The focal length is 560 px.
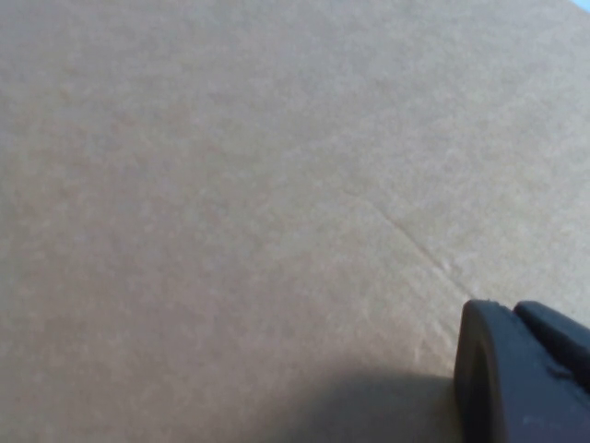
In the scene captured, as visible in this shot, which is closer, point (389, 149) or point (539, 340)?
point (539, 340)

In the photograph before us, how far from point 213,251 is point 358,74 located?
0.087m

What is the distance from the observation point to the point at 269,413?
0.389 feet

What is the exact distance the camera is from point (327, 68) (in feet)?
0.621

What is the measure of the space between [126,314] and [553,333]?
8.8 centimetres

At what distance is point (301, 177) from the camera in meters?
0.161

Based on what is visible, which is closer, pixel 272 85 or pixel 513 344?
pixel 513 344

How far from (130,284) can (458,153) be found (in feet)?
0.344

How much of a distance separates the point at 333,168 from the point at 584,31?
0.445 ft

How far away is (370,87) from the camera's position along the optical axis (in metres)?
0.187

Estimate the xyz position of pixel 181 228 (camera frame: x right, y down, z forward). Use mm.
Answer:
(-27, 0, 142)

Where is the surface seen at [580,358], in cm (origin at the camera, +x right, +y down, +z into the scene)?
(4.7, 2.1, 9.1)

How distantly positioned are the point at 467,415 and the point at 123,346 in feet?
0.239

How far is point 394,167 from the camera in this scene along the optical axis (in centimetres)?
16.7

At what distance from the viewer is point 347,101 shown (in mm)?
182

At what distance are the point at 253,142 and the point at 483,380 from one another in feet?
0.312

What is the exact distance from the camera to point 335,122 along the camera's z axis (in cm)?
17.6

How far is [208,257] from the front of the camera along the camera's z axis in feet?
0.454

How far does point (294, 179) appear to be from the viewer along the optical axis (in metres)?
0.160

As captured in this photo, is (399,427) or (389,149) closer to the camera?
(399,427)

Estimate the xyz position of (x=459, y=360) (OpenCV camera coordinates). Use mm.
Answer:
(35, 27, 117)
